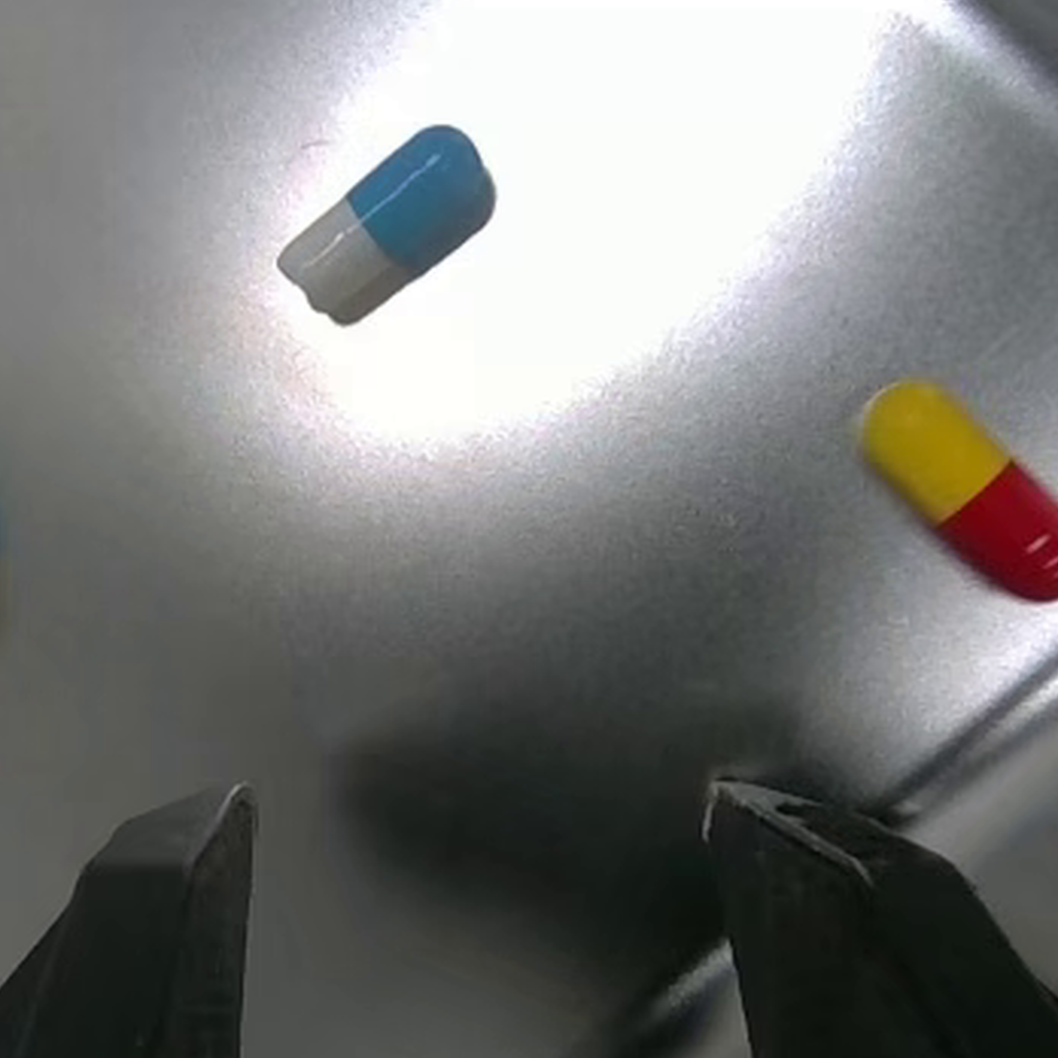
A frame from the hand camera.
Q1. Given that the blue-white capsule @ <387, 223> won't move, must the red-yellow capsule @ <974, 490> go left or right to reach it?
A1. Left

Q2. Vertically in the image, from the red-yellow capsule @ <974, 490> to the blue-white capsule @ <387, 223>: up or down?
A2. Up

